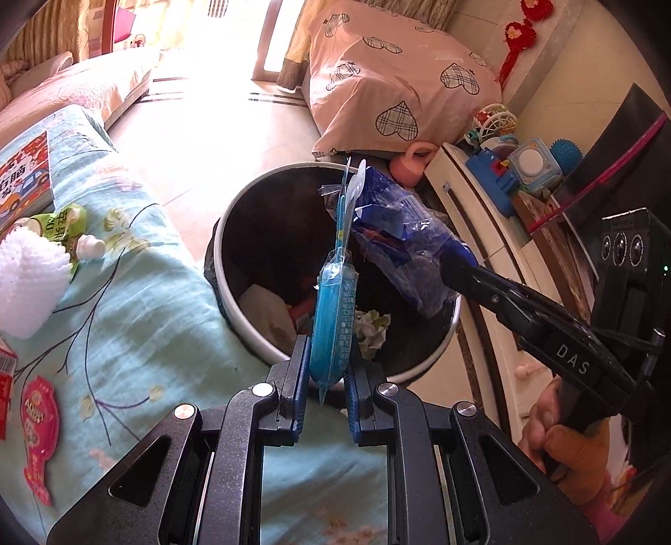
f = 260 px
which one is more distant the flat blue blister pack at x=334, y=319 or the cream cabinet at x=470, y=218 -> cream cabinet
depth of the round dark trash bin at x=221, y=268
[inches] Number only. -> 5.9
Which is the far one, the spot at pixel x=262, y=234 or the crumpled blue plastic wrapper at x=399, y=235? -> spot at pixel x=262, y=234
Measure how far the crumpled blue plastic wrapper at x=399, y=235 and the spot at pixel x=182, y=311 are from each other. [inches] Number only. -> 5.4
distance camera the spot at pixel x=157, y=407
[inches] Number only. -> 4.6
For this photo, is the spot at pixel x=182, y=311 or the spot at pixel x=423, y=353 closer to the camera? -> spot at pixel x=182, y=311
